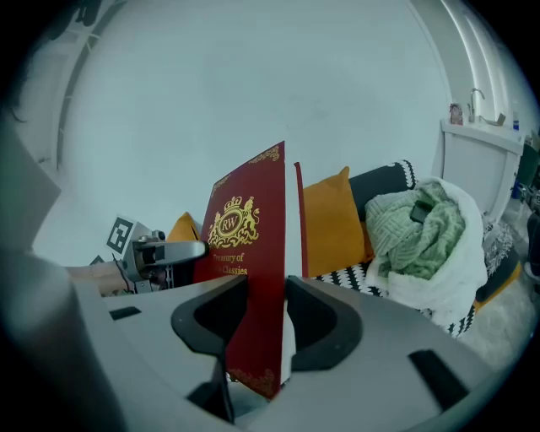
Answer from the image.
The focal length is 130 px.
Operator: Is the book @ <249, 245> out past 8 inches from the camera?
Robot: Nope.
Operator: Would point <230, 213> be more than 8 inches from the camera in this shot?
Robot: Nope.
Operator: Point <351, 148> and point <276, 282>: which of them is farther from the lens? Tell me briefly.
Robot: Farther: point <351, 148>
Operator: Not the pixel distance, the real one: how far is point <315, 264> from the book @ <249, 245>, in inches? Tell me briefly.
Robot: About 16.6 inches, straight-line.
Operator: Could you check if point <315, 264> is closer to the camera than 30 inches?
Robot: Yep.
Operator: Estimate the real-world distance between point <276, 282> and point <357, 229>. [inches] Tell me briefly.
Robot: That's roughly 16.7 inches.
